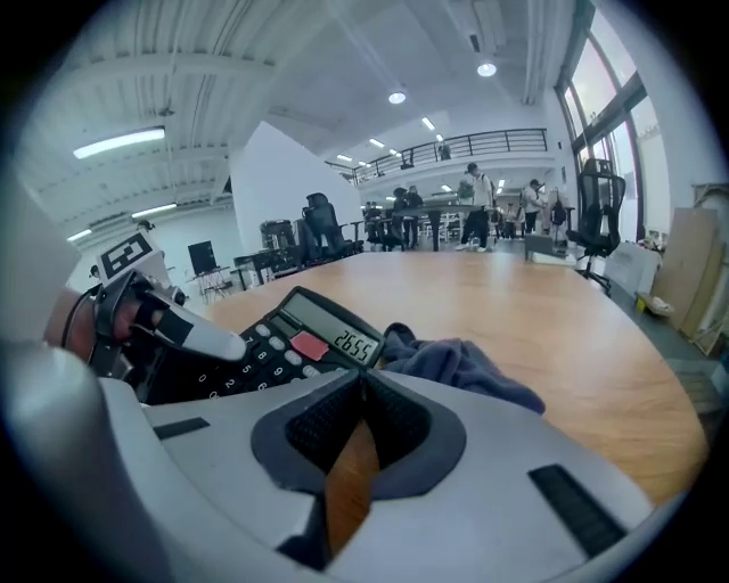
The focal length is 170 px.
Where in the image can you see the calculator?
(286, 343)

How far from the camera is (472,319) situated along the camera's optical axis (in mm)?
240

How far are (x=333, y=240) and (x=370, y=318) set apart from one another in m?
1.960

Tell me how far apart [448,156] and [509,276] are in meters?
6.920

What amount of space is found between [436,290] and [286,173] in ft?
13.545

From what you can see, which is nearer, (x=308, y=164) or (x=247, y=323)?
(x=247, y=323)

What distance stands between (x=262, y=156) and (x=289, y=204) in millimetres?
1136

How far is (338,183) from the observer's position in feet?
14.946

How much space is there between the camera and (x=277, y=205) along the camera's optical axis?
3.043 metres

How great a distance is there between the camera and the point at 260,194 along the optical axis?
8.889ft

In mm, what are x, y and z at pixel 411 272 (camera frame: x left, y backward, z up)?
(-143, -522, 44)

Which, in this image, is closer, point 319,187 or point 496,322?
point 496,322

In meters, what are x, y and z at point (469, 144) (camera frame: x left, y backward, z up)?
(-3.438, -4.161, 4.722)

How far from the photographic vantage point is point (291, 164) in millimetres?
3170

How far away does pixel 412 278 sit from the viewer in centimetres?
46.7

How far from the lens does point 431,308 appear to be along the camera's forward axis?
0.966ft

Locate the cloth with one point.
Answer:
(461, 368)

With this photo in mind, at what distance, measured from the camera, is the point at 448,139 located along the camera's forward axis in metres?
4.541

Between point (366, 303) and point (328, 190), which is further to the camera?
point (328, 190)
